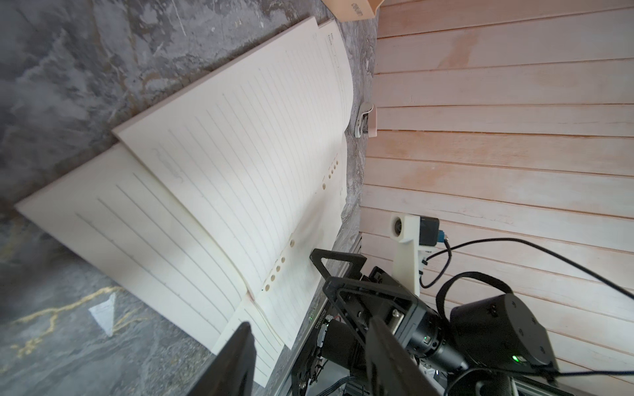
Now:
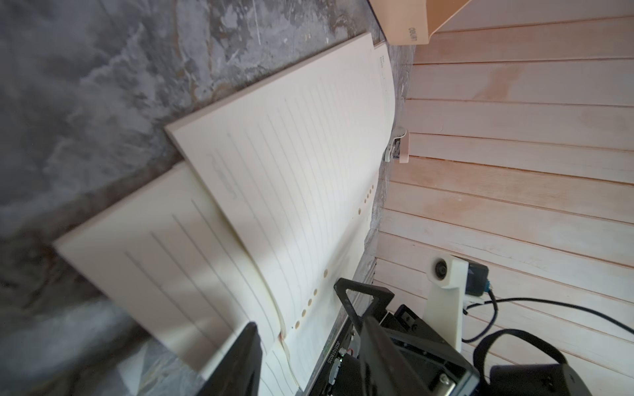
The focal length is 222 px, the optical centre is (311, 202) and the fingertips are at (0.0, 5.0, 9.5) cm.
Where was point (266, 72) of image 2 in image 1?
[197, 60]
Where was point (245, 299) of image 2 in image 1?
[204, 261]
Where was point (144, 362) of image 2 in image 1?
[115, 308]
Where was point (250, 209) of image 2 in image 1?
[198, 189]
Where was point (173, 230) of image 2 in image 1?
[118, 197]
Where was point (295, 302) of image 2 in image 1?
[257, 266]
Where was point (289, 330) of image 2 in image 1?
[257, 291]
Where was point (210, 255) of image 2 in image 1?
[160, 221]
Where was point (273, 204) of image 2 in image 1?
[220, 185]
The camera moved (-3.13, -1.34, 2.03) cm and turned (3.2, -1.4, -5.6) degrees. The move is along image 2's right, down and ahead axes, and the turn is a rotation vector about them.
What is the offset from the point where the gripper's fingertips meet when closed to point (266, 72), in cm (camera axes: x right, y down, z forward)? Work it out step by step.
Match in image 1: (197, 60)
Lens distortion: small
Without the rotation = (197, 60) rotated by (-3.2, 1.4, 5.6) degrees = (221, 69)
Disparity in x = 221 - 266 = -45 px
Pixels from centre = 221 - 311 = -90 px
Depth = (focal length * move right - pixels from centre * move ahead) / disparity = (222 * (-3.13) - (-90) * 2.03) / (-45) = (-694.86 - (-182.7)) / (-45) = -512.16 / (-45) = 11.4 cm
Right of the camera ≈ -2.3 cm
Down from the camera ≈ -6.3 cm
From the fingertips = (right, down, depth) - fingertips = (-2.3, -6.3, 11.4) - (0.0, 5.0, 9.5) = (-2.3, -11.3, 1.9) cm
Between the fingers? no
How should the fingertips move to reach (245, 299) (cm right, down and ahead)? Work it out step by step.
Match in image 1: (204, 261)
Lens distortion: small
Without the rotation = (204, 261) rotated by (-3.2, 1.4, 5.6) degrees = (203, 263)
Disparity in x = 203 - 245 = -42 px
Pixels from centre = 203 - 311 = -108 px
Depth = (focal length * move right - pixels from centre * move ahead) / disparity = (222 * (-3.13) - (-108) * 2.03) / (-42) = (-694.86 - (-219.24)) / (-42) = -475.62 / (-42) = 11.3 cm
Right of the camera ≈ -3.3 cm
Down from the camera ≈ 4.6 cm
From the fingertips = (right, down, depth) - fingertips = (-3.3, 4.6, 11.3) - (0.0, 5.0, 9.5) = (-3.3, -0.4, 1.8) cm
Between the fingers? no
